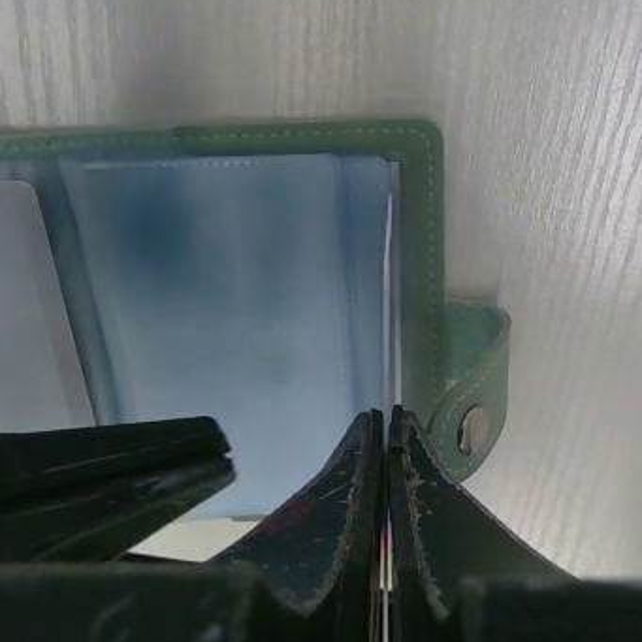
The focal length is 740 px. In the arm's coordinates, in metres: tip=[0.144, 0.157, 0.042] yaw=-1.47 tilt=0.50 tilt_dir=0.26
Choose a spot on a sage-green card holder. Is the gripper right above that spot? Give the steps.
Sage-green card holder: pixel (241, 273)
Where the gripper would land: (398, 372)
Gap right in the picture ≈ -0.035 m
Gap up in the picture ≈ 0.024 m
Picture right, in the arm's axes = (cos(yaw), sin(yaw)) = (cos(-1.47), sin(-1.47)) = (0.101, -0.995)
Picture up, in the arm's axes = (-sin(yaw), cos(yaw)) = (0.995, 0.101)
Move = gap right × picture right + gap up × picture up = -0.035 × (0.101, -0.995) + 0.024 × (0.995, 0.101) = (0.020, 0.037) m
New position = tip + move = (0.144, 0.157) + (0.020, 0.037) = (0.164, 0.194) m
Distance to move = √(0.020² + 0.037²) = 0.042 m
Lined up (within 0.02 m)? 0.042 ≥ 0.02, so no
